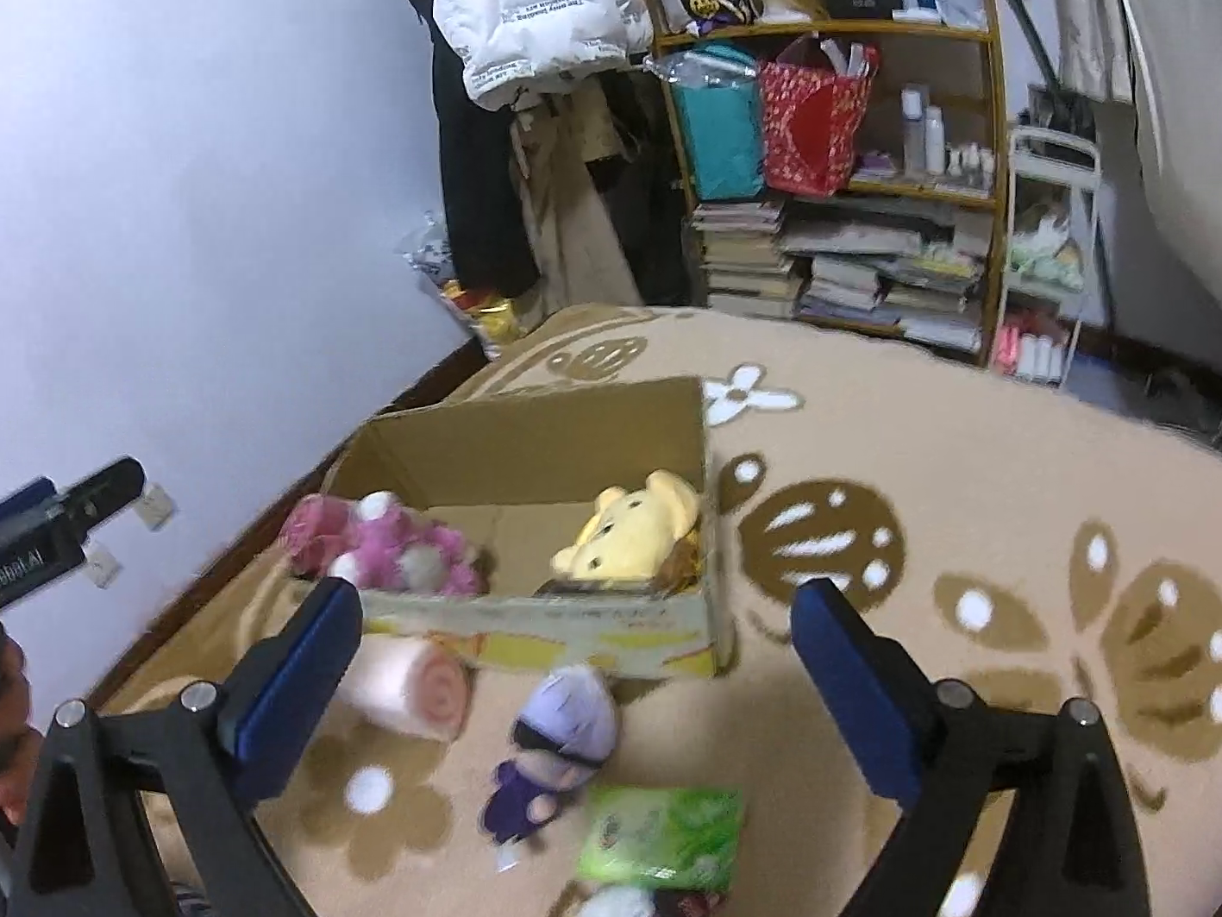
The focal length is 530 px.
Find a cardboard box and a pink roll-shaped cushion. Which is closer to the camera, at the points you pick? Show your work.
Cardboard box: at (512, 471), depth ≈ 38.8 cm
Pink roll-shaped cushion: at (406, 686), depth ≈ 25.1 cm
Comparison: 25.1 < 38.8
Closer: pink roll-shaped cushion
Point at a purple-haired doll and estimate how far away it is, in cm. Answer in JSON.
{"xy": [565, 732], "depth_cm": 23.0}
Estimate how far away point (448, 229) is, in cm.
113.3
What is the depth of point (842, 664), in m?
0.079
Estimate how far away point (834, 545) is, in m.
0.321
